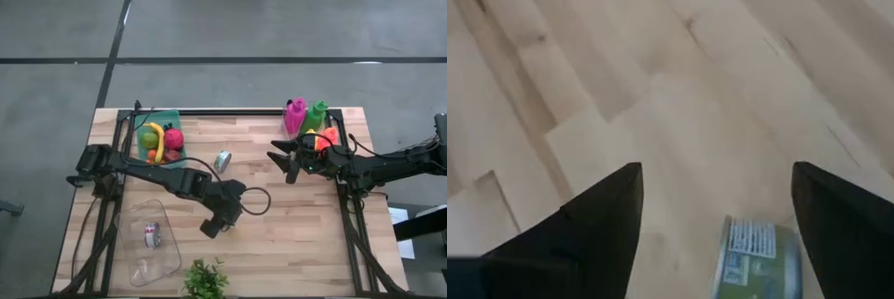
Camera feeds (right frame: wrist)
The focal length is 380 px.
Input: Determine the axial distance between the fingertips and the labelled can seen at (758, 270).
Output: ~0.068 metres
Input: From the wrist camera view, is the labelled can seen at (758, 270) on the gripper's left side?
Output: No
